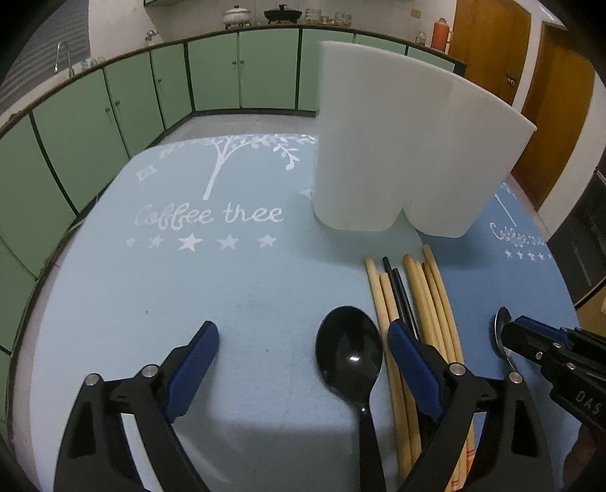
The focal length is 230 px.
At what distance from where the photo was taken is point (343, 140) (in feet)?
0.360

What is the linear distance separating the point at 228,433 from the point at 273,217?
14.4 centimetres

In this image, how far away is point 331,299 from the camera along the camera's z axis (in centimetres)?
13.3

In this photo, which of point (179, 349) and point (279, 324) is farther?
point (279, 324)

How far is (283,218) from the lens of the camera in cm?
17.0

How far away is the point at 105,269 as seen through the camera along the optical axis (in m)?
0.132

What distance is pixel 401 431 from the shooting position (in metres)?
0.085

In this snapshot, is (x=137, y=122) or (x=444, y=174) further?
(x=137, y=122)

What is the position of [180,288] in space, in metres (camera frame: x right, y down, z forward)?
(-0.077, 0.019, 0.131)

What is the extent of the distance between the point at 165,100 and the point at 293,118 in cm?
100.7

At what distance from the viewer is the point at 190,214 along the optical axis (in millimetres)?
168

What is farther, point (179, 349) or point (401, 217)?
point (401, 217)

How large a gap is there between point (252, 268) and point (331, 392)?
0.087m

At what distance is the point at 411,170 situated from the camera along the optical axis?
124 mm

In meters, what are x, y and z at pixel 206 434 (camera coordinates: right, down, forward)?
(-0.048, 0.089, 0.083)

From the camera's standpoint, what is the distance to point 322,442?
0.086 metres

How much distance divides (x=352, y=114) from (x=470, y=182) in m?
0.096

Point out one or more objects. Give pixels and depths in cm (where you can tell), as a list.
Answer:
- black plastic spoon (350, 352): 10.0 cm
- sink tap (70, 66)
- white two-compartment utensil holder (409, 151): 11.0 cm
